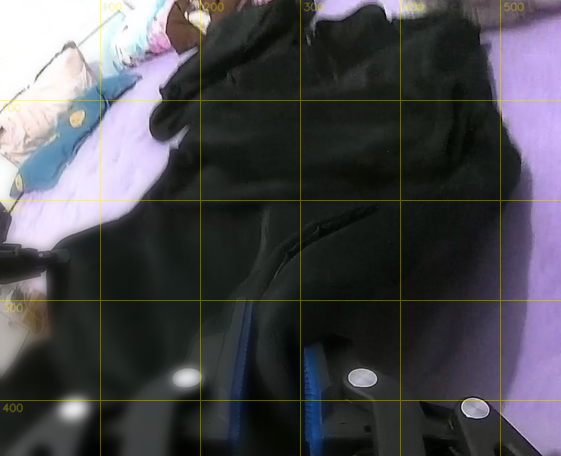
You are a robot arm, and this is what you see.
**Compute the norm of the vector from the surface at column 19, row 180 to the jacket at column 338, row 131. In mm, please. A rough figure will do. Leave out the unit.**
1529

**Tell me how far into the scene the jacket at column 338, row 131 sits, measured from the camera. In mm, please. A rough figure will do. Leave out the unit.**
362

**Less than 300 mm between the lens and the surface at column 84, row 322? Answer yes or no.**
No

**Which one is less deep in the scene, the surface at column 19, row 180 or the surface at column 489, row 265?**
surface at column 489, row 265

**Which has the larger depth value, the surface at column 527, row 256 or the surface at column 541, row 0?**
surface at column 541, row 0

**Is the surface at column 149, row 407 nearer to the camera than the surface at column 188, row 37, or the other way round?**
surface at column 149, row 407

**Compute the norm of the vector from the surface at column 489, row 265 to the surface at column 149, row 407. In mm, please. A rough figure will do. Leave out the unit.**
222

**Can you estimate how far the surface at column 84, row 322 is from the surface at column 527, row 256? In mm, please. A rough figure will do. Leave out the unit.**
429

